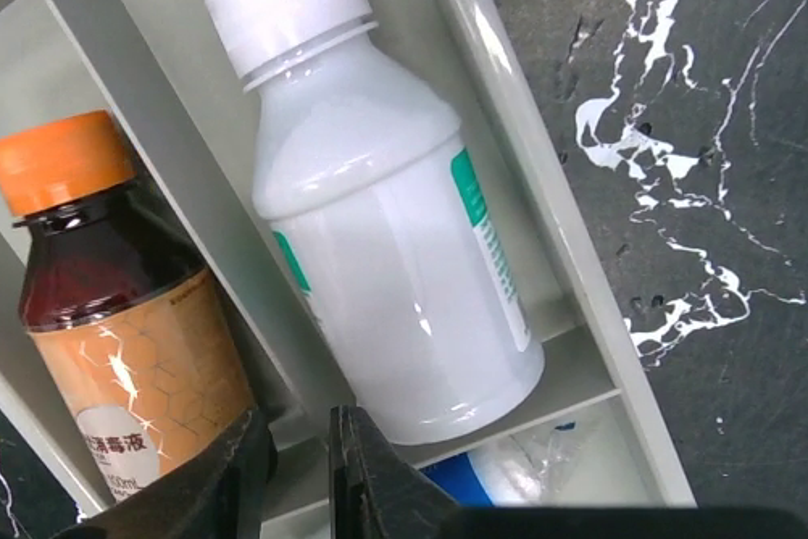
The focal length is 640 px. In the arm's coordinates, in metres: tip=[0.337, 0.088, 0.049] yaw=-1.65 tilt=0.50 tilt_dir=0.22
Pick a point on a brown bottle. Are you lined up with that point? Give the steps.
Brown bottle: at (123, 357)
Going straight down, the gripper lands at: (301, 406)
Gap right in the picture ≈ -0.036 m
Gap up in the picture ≈ 0.017 m
Picture right, in the arm's axes = (cos(yaw), sin(yaw)) = (cos(-1.65), sin(-1.65)) = (-0.079, -0.997)
Picture up, in the arm's axes = (-sin(yaw), cos(yaw)) = (0.997, -0.079)
Move = gap right × picture right + gap up × picture up = -0.036 × (-0.079, -0.997) + 0.017 × (0.997, -0.079) = (0.020, 0.035) m
Target = tip + move = (0.337, 0.088) + (0.020, 0.035) = (0.357, 0.123) m
Distance to move = √(0.020² + 0.035²) = 0.040 m
Lined up (within 0.02 m)? 0.040 ≥ 0.02, so no
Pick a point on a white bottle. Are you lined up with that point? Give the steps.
White bottle: at (379, 226)
Going straight down, the gripper lands at: (301, 406)
Gap right in the picture ≈ 0.018 m
Gap up in the picture ≈ 0.048 m
Picture right, in the arm's axes = (cos(yaw), sin(yaw)) = (cos(-1.65), sin(-1.65)) = (-0.079, -0.997)
Picture up, in the arm's axes = (-sin(yaw), cos(yaw)) = (0.997, -0.079)
Move = gap right × picture right + gap up × picture up = 0.018 × (-0.079, -0.997) + 0.048 × (0.997, -0.079) = (0.046, -0.022) m
Target = tip + move = (0.337, 0.088) + (0.046, -0.022) = (0.383, 0.066) m
Distance to move = √(0.046² + (-0.022)²) = 0.051 m
Lined up (within 0.02 m)? 0.051 ≥ 0.02, so no
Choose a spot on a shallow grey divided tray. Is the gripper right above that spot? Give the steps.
Shallow grey divided tray: at (524, 163)
Going straight down, the gripper lands at: (301, 406)
Gap right in the picture ≈ 0.045 m
Gap up in the picture ≈ 0.059 m
Picture right, in the arm's axes = (cos(yaw), sin(yaw)) = (cos(-1.65), sin(-1.65)) = (-0.079, -0.997)
Picture up, in the arm's axes = (-sin(yaw), cos(yaw)) = (0.997, -0.079)
Move = gap right × picture right + gap up × picture up = 0.045 × (-0.079, -0.997) + 0.059 × (0.997, -0.079) = (0.055, -0.050) m
Target = tip + move = (0.337, 0.088) + (0.055, -0.050) = (0.392, 0.038) m
Distance to move = √(0.055² + (-0.050)²) = 0.074 m
Lined up (within 0.02 m)? 0.074 ≥ 0.02, so no
